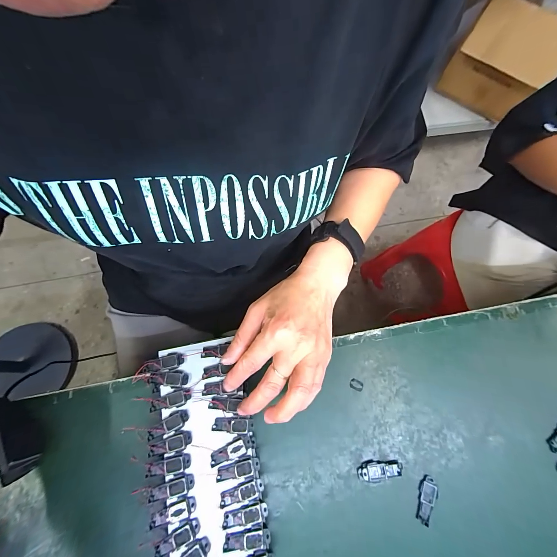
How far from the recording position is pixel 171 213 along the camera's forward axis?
0.214m

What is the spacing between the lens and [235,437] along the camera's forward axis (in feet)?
0.832

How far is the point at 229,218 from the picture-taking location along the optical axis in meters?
0.226

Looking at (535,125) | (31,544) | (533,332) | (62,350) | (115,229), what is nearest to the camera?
(115,229)

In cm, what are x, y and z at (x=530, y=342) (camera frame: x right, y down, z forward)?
(30.7, 7.7, 32.0)

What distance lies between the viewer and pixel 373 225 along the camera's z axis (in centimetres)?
33.2

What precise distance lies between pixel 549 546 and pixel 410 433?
5.98 inches

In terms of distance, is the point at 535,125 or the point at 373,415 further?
the point at 535,125

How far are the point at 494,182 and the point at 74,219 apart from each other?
0.686 metres

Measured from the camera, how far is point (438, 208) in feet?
3.945

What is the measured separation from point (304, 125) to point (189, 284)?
0.858 feet

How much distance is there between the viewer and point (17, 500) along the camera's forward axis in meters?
0.245

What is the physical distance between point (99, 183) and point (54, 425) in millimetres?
246

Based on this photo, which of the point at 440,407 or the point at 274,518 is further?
the point at 440,407

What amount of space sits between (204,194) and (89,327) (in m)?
1.035

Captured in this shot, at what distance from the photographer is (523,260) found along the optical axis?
508 mm

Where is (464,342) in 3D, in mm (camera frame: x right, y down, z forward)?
(221, 76, 312)

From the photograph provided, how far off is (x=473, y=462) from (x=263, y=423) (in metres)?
0.219

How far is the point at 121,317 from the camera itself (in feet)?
1.385

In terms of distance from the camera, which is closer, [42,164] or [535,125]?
[42,164]

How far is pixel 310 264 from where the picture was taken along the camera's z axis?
11.16 inches

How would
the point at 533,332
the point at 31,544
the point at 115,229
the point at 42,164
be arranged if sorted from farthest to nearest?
the point at 533,332 > the point at 31,544 > the point at 115,229 > the point at 42,164

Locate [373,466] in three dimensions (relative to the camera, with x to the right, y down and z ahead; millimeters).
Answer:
(96, 189, 264)
